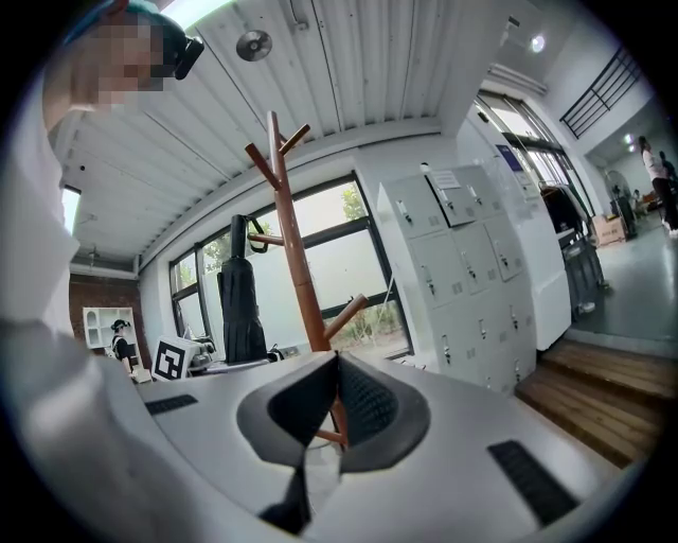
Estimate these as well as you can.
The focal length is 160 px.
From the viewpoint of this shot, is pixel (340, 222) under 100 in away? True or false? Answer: True
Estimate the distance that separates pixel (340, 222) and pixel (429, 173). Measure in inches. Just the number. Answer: 43.0
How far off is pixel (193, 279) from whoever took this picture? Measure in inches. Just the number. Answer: 80.4
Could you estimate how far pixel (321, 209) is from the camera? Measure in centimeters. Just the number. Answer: 187.9
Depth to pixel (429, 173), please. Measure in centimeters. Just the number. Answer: 94.8
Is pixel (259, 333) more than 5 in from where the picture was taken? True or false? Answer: True
